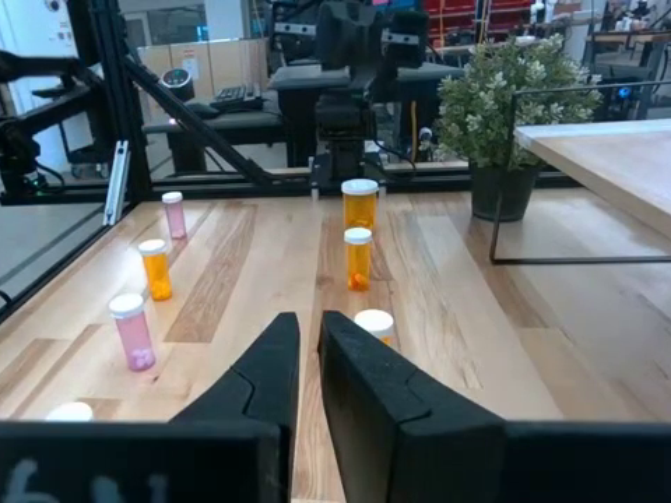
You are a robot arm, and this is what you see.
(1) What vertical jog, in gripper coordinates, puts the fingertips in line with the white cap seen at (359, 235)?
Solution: down: 8.5 centimeters
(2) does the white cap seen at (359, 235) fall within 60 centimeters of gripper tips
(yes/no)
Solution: yes
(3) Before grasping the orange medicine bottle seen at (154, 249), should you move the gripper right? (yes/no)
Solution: no
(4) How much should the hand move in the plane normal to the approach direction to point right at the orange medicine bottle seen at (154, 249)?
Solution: left: 13.0 centimeters, down: 10.4 centimeters
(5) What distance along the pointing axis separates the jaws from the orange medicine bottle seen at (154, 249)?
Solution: 34.2 centimeters
